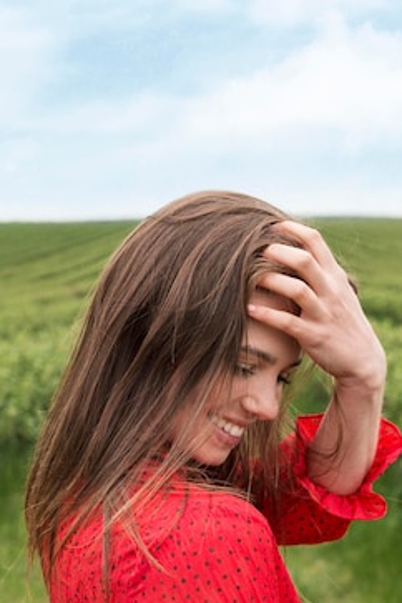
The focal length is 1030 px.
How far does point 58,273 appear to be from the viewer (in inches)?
547

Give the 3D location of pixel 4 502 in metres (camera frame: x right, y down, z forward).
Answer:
(-1.14, 1.17, 5.97)

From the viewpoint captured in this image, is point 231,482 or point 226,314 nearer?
point 226,314

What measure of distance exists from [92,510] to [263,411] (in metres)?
0.24

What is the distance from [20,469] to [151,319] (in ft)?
17.1

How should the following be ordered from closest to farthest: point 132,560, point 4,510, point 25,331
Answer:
point 132,560 → point 4,510 → point 25,331

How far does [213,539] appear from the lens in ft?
3.44

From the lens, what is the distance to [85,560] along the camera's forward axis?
115 cm

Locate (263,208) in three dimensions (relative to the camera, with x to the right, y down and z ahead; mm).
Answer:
(81, -121, 1345)

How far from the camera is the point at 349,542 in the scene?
5428mm

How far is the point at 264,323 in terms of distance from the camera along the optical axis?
4.12 ft

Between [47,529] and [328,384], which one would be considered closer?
[47,529]

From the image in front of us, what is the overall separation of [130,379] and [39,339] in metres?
6.92

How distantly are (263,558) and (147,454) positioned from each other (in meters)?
0.23

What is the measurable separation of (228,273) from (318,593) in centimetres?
413

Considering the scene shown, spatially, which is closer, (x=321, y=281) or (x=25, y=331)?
(x=321, y=281)

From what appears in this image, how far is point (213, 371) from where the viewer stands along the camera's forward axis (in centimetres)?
124

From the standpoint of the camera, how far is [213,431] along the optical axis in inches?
49.9

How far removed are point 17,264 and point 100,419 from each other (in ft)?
47.5

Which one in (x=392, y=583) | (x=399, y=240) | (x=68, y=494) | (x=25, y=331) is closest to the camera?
(x=68, y=494)

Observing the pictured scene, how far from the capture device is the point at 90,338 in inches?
52.8

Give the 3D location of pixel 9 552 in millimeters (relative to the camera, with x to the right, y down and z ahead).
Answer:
(-988, 1292, 5300)

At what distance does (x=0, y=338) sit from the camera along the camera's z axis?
8.81 metres
